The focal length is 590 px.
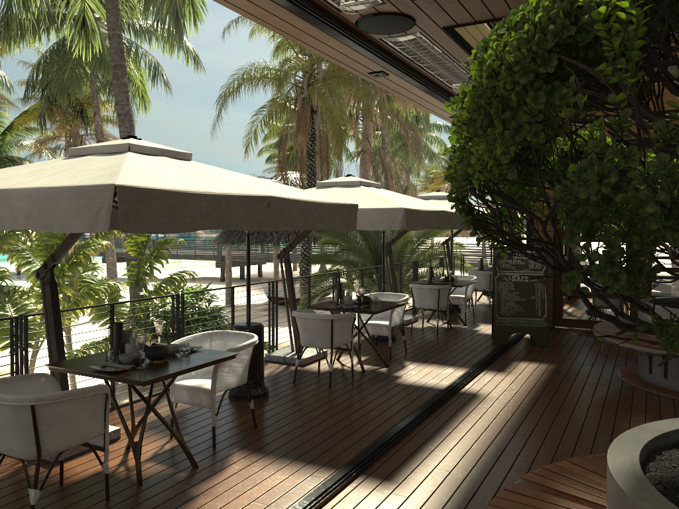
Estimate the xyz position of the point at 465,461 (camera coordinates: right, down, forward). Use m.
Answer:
(0.91, 1.57, 4.23)

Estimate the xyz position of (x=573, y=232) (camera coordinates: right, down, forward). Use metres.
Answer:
(0.51, -0.02, 1.30)

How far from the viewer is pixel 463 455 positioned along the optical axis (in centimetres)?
434

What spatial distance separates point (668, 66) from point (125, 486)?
5092mm

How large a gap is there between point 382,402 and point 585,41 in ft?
15.9

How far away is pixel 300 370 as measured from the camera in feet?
22.7

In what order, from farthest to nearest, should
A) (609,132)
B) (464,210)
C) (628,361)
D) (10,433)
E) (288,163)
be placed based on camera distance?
(288,163) → (628,361) → (10,433) → (464,210) → (609,132)

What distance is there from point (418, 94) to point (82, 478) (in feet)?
14.1

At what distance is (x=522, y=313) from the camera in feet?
27.6

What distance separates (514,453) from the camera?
173 inches

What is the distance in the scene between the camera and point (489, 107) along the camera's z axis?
153 cm

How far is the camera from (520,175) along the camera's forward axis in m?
2.44

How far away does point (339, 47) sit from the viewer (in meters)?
4.21

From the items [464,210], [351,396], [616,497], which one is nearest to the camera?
[464,210]

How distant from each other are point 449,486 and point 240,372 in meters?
1.83

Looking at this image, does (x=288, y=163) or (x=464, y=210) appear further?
(x=288, y=163)

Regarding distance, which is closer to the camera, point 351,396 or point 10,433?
point 10,433

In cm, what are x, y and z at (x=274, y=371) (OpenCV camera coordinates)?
(-76, 150, 687)

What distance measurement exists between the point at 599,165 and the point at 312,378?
18.8 ft

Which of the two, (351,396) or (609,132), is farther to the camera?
(351,396)

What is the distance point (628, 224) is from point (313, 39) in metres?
3.20

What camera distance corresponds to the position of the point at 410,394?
19.5 ft

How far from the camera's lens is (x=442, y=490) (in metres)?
3.77
